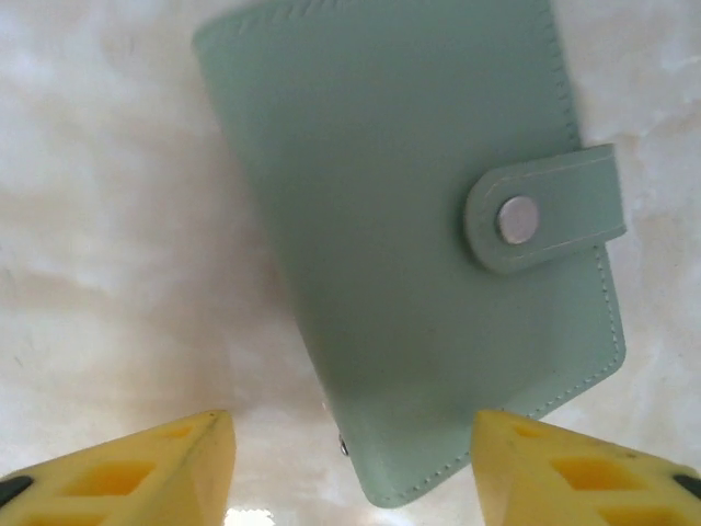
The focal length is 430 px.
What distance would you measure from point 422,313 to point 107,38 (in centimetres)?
8.3

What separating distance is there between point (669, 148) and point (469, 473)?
0.110 meters

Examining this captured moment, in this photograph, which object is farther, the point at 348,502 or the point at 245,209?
the point at 348,502

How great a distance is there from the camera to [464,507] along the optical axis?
0.126 m

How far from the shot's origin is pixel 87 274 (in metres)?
0.088

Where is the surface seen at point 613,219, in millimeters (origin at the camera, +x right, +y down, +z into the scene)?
(64, -12, 103)

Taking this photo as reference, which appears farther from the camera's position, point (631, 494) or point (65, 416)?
point (65, 416)

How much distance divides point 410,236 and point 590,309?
0.056 meters

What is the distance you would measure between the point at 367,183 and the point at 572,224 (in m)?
0.050

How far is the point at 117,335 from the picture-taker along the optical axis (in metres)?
0.092

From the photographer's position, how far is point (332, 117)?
0.270 ft

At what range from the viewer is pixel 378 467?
99 millimetres

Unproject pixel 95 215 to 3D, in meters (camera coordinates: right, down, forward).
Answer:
(-0.051, -0.011, 0.086)

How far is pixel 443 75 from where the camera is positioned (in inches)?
3.45

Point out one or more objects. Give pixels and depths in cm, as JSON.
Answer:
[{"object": "card holder", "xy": [405, 241], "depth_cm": 9.0}]

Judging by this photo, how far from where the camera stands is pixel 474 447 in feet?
0.298

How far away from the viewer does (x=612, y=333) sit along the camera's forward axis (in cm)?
11.5

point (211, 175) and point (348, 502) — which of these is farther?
point (348, 502)
